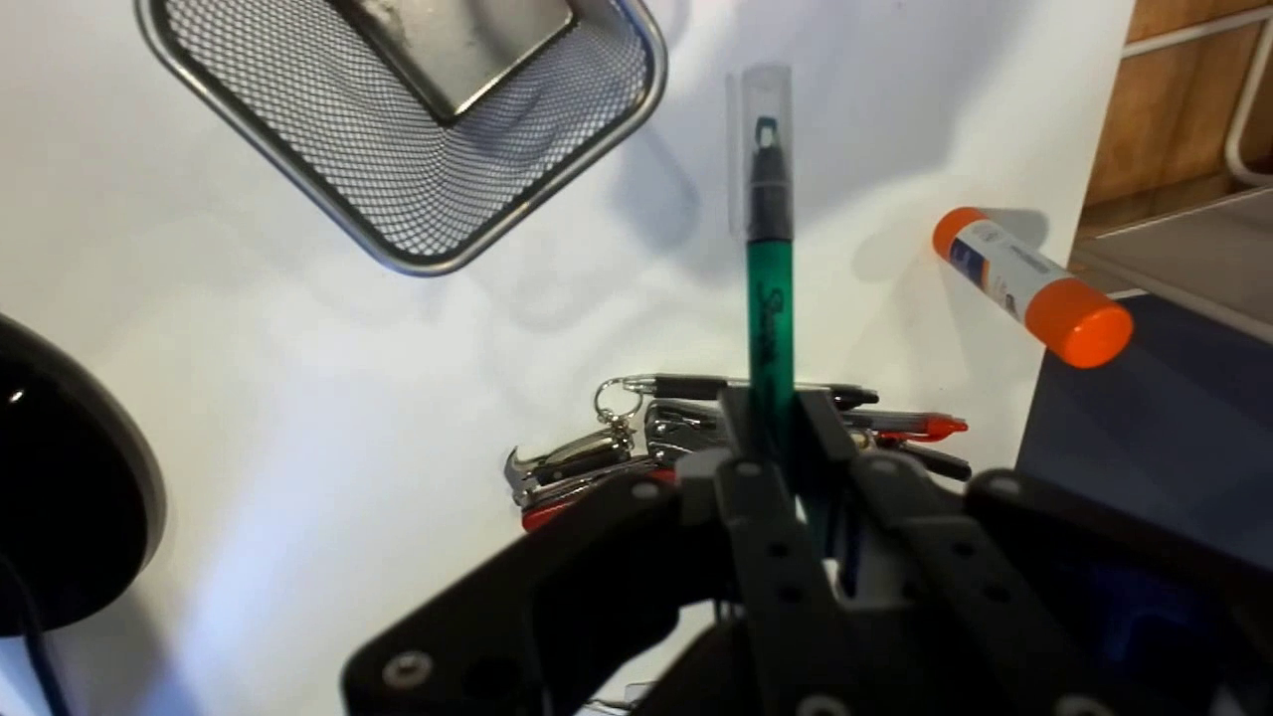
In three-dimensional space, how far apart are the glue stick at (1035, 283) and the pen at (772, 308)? I'd say 0.185 m.
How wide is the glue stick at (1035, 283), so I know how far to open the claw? I'd put it at 0.027 m.
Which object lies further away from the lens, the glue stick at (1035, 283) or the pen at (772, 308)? The glue stick lies farther out.
